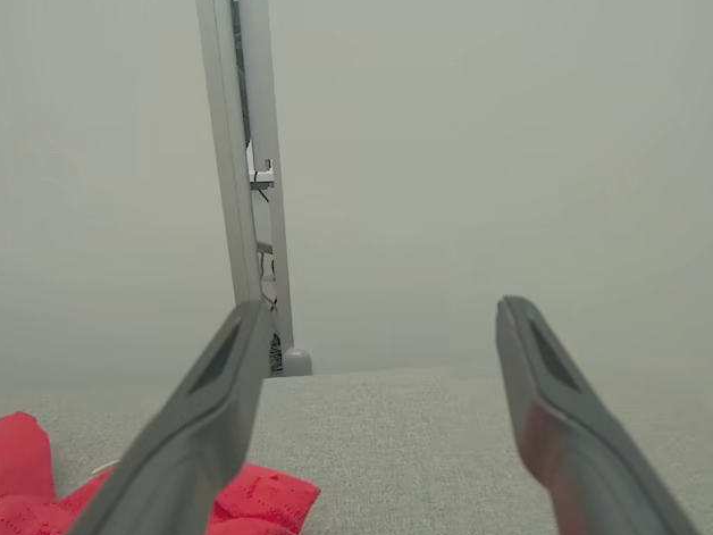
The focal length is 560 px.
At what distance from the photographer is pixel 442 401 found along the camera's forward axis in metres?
0.42

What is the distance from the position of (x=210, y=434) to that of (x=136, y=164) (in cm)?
64.1

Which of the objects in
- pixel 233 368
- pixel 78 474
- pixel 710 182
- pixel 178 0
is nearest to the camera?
pixel 233 368

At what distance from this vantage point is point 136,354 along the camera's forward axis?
73.7 centimetres

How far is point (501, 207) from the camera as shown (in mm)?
712

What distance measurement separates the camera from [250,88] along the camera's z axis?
647 mm

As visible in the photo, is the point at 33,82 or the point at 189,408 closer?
the point at 189,408

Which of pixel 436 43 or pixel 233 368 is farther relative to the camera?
pixel 436 43

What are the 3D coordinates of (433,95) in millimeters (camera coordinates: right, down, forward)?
(89, -203, 659)

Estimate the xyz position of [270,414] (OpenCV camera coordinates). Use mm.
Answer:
(-63, 107, 413)

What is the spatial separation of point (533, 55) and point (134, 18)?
44.7 centimetres

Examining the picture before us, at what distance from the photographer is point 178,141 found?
653mm

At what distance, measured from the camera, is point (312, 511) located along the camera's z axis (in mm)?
309

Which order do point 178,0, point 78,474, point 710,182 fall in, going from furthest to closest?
point 710,182 → point 178,0 → point 78,474

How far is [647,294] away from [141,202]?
26.68 inches

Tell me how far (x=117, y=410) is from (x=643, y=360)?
71.0cm

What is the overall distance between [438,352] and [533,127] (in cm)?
32.3

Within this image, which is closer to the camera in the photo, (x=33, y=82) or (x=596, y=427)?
(x=596, y=427)

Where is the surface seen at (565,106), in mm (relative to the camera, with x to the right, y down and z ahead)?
(253, -196, 672)

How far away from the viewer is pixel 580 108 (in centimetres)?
67.4

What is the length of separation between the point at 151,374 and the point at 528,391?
0.73 metres

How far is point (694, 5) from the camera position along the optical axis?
639mm

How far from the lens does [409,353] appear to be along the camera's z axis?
0.78 meters
